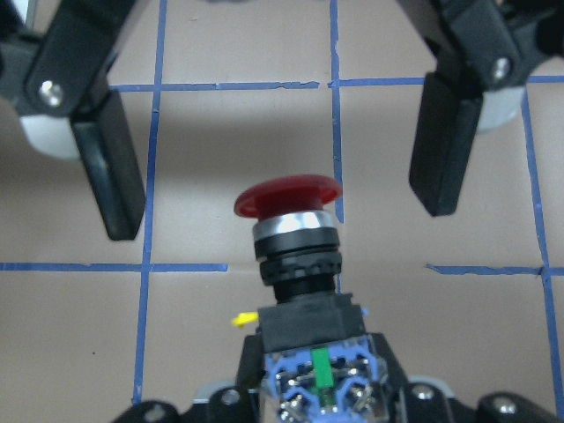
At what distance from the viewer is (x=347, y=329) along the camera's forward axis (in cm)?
14.0

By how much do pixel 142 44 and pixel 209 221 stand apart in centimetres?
26.9

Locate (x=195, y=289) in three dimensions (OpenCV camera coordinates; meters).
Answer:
(-0.107, 0.094, 0.495)

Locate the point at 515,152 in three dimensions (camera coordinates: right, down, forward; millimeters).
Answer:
(287, -73, 508)

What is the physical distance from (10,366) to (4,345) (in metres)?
0.026

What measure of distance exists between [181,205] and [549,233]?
1.470ft

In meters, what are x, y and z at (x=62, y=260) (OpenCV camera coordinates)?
(-0.276, 0.061, 0.510)

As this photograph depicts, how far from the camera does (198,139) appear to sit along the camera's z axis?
53.3 centimetres

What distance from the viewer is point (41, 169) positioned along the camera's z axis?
0.535 metres

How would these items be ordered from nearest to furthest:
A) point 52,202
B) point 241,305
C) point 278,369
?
point 278,369, point 241,305, point 52,202

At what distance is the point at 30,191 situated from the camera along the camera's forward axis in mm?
529

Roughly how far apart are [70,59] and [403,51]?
52.8 centimetres

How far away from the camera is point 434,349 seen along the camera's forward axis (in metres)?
0.468

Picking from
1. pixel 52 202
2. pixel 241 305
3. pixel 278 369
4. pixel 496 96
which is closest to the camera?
pixel 496 96

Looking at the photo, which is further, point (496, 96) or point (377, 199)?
point (377, 199)

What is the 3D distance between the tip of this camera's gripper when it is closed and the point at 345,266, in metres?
0.337

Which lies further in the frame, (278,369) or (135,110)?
(135,110)

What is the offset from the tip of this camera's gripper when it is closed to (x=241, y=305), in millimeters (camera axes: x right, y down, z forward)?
(-62, 54, 328)

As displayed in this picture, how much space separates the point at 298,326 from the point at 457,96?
0.087 metres

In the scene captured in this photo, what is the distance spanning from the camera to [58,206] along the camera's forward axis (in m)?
0.524

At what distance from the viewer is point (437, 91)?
12.0 cm

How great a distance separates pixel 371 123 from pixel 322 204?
39.0cm

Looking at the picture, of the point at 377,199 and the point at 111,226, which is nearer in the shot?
the point at 111,226

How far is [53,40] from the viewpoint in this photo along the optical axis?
8.8cm

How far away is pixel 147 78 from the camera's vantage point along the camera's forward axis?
553 millimetres

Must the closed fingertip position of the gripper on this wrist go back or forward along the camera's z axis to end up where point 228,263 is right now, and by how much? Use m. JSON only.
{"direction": "forward", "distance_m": 0.339}

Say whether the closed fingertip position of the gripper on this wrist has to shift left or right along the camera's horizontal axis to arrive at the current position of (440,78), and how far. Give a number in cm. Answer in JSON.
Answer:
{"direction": "right", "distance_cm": 3.4}
